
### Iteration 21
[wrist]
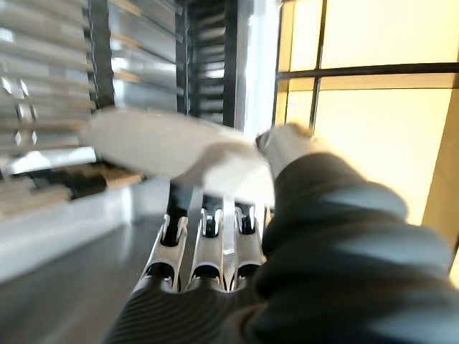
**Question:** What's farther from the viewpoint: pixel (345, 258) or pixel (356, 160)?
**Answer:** pixel (356, 160)


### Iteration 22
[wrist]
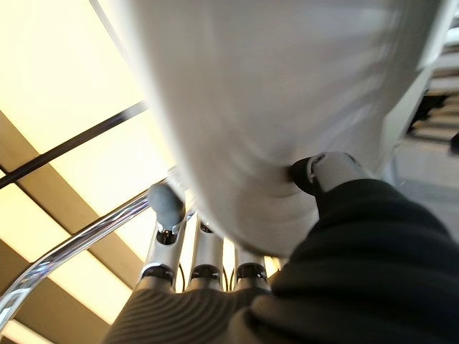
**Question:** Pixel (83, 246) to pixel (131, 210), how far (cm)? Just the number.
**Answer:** 7.9

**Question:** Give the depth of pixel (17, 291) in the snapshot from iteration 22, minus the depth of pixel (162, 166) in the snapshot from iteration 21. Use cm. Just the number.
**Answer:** 14.2


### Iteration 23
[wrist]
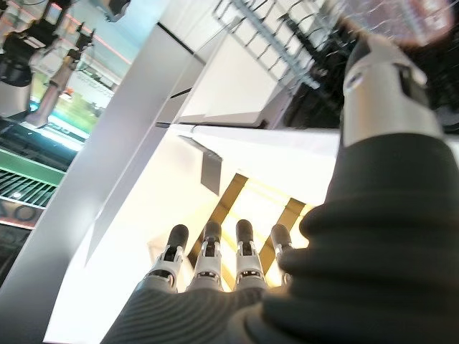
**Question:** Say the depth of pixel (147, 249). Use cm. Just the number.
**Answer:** 131.0

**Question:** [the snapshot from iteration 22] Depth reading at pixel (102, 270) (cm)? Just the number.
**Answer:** 42.0

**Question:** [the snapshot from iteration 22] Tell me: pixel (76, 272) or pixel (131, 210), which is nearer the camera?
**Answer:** pixel (131, 210)

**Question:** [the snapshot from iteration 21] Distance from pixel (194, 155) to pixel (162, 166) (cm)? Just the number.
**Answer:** 2.0

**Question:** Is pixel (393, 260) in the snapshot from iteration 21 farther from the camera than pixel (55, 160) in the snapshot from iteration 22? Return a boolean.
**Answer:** false

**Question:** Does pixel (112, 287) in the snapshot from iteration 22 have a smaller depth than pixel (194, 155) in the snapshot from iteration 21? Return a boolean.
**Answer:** false

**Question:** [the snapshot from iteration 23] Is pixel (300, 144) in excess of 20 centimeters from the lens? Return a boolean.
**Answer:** true

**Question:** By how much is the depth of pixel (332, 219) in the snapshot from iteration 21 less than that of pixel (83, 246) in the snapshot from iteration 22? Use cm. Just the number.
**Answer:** 25.4

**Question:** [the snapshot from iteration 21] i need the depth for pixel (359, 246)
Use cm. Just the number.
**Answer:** 4.4

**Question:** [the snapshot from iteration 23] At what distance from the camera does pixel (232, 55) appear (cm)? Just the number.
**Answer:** 77.0

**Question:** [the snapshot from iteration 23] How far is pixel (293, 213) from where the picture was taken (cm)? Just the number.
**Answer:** 99.6

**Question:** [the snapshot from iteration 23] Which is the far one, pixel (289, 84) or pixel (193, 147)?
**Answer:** pixel (193, 147)

